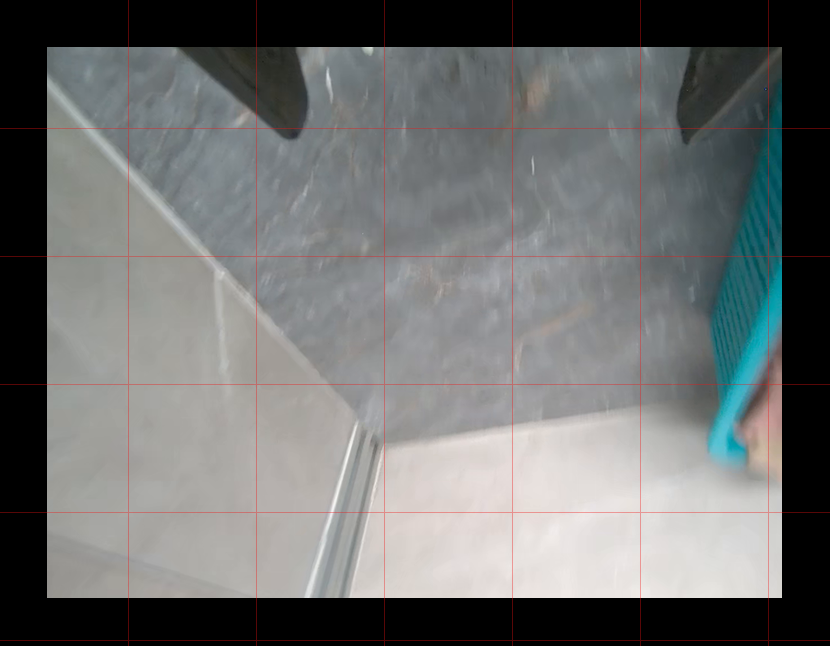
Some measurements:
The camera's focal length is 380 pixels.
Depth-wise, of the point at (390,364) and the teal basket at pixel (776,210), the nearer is the teal basket at pixel (776,210).
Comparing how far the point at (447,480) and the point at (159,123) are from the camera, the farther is the point at (447,480).
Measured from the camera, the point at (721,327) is 26 centimetres away.
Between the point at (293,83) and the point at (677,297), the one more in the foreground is the point at (293,83).
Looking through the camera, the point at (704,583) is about 28 centimetres away.
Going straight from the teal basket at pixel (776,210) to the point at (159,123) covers 36 centimetres.
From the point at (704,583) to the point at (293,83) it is 43 centimetres.
